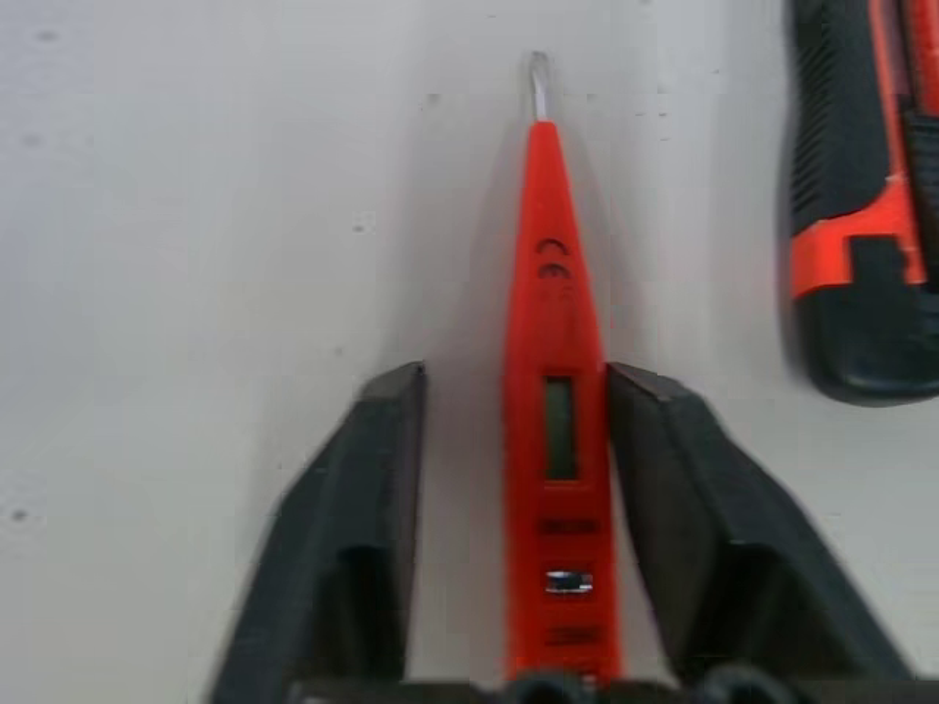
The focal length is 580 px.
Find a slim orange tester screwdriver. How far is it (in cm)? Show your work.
Location: (549, 383)
Edges: (505, 368), (605, 366)
Apparent size = √((605 - 505)² + (368 - 366)²) = 100 px
True size ≈ 1.8 cm
Distance = focal length × true size / apparent size = 580 × 1.8 / 100 = 10.4 cm
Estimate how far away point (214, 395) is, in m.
0.102
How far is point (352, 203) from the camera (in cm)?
10.9
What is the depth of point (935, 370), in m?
0.099
